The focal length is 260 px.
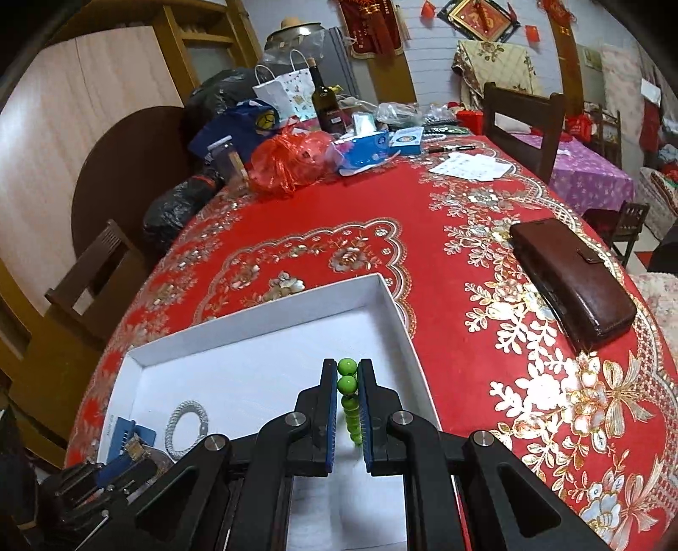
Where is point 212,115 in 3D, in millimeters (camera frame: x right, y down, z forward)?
(-569, -816, 831)

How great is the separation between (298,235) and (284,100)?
27.05 inches

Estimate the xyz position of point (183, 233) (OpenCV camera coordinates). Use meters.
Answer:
(-0.431, -0.184, 0.604)

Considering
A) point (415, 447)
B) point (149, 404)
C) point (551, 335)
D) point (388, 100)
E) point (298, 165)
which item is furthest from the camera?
point (388, 100)

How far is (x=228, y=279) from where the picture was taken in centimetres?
35.7

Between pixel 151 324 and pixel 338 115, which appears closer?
pixel 151 324

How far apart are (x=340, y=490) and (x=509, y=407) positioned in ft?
0.419

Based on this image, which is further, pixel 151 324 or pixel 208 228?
pixel 208 228

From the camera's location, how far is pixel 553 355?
153 mm

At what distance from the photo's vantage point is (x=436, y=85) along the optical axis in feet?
5.625

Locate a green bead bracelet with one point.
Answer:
(348, 383)

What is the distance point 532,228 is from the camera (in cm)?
22.9

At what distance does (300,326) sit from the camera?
24.9cm

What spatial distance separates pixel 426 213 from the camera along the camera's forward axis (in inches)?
13.00

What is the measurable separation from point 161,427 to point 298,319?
0.192 metres

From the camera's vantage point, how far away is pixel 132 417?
0.721 feet

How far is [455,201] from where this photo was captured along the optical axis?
0.338 metres

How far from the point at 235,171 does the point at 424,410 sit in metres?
0.745
